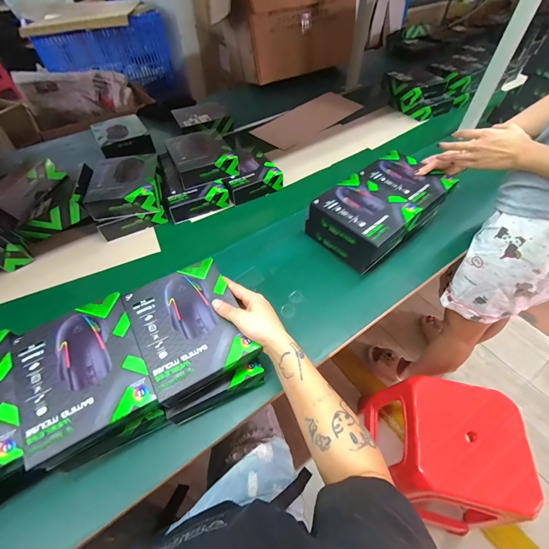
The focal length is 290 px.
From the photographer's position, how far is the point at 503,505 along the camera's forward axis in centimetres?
62.1

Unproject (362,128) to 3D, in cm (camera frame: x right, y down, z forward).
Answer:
(31.6, -52.2, 102.3)

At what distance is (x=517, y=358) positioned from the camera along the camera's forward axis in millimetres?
1228

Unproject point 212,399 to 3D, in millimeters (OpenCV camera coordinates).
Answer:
(-96, 194, 441)

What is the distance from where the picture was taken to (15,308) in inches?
24.11

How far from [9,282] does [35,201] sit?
211 mm

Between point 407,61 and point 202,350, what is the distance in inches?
72.36

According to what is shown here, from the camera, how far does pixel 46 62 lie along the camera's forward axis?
4.766ft

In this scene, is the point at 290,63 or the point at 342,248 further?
the point at 290,63

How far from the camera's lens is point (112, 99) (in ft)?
4.93

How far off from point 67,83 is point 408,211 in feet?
5.44

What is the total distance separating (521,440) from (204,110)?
1.38 m

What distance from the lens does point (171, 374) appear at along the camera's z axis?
398 millimetres

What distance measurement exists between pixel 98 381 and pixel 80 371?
0.099ft

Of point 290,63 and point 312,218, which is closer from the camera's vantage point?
point 312,218

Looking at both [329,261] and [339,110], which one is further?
[339,110]

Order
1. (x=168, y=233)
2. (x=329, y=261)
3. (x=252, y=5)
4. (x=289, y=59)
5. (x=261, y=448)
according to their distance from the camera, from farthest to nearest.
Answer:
(x=289, y=59) > (x=252, y=5) > (x=168, y=233) > (x=329, y=261) > (x=261, y=448)

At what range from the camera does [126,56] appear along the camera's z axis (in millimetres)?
1526

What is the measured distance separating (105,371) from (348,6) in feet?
4.88

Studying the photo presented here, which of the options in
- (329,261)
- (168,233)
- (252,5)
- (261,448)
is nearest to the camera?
(261,448)

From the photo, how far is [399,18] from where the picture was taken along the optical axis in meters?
1.72

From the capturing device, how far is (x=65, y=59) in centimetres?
144.2

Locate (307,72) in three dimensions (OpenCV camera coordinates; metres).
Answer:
(0.147, -0.889, 1.256)
